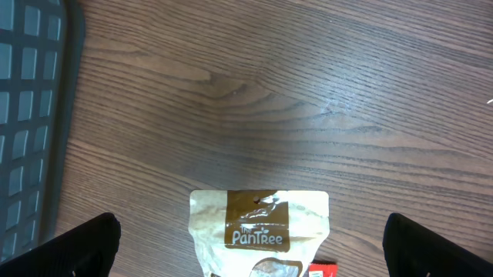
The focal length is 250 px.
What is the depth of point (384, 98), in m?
0.255
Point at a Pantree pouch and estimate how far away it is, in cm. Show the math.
Position in the image: (259, 229)
Edges: (191, 233), (328, 233)
Size in the image = 328 - 191 = 137 px
True size: about 15.3 cm
Distance from the camera = focal length * true size / size in the image = 250 * 15.3 / 137 = 27.9 cm
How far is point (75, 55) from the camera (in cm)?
27.0
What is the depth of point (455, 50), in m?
0.240
